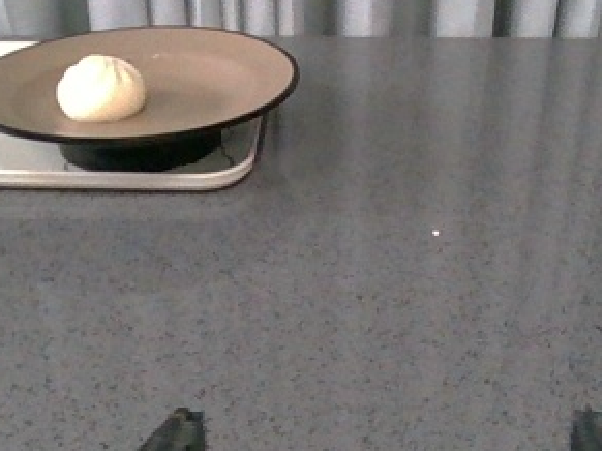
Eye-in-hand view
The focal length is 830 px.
[request] Which is the more faraway one, pixel (x=509, y=73) or pixel (x=139, y=89)?
[reply] pixel (x=509, y=73)
[request] Which is the more faraway one, pixel (x=476, y=441) or pixel (x=32, y=249)?
[reply] pixel (x=32, y=249)
[request] What's the depth to pixel (x=497, y=145), in cm? Digits only.
[reply] 59.0
